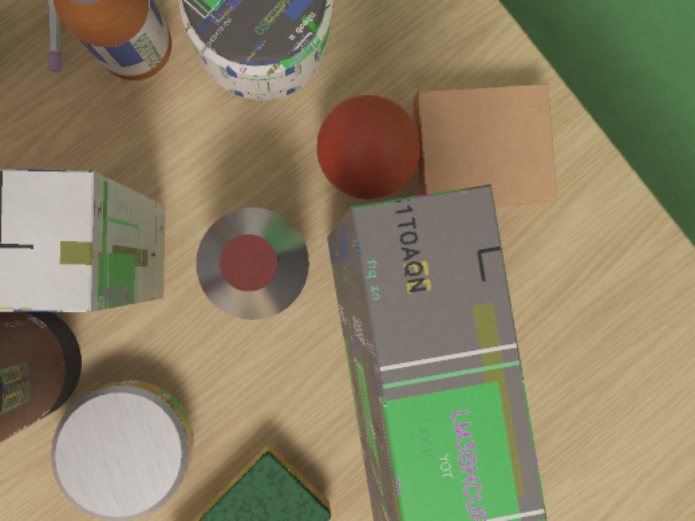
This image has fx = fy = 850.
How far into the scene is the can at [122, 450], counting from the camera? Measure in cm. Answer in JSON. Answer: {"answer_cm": 53.4}
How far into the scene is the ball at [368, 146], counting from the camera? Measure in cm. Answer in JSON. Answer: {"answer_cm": 51.4}
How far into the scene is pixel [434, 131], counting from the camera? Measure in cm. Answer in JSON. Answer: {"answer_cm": 55.8}
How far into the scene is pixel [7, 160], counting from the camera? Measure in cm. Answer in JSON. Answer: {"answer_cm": 56.7}
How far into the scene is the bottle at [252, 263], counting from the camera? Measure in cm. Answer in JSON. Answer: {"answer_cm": 44.5}
